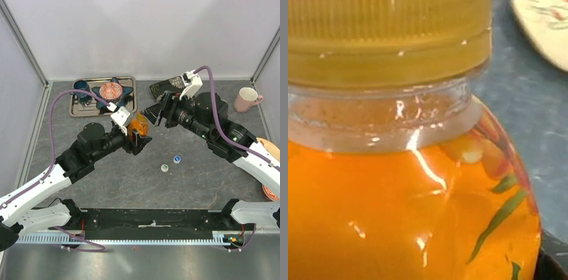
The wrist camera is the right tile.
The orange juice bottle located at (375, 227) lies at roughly 6.9cm from the camera.
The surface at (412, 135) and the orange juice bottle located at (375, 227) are 1.5cm apart.
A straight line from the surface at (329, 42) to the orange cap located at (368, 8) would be 0.7cm long.
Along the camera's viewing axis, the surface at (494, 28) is 63.4cm out.
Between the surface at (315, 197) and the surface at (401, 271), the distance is 1.7cm.
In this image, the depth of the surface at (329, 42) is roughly 6.2cm.
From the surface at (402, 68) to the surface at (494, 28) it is 59.1cm.
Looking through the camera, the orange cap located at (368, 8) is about 6.1cm away.
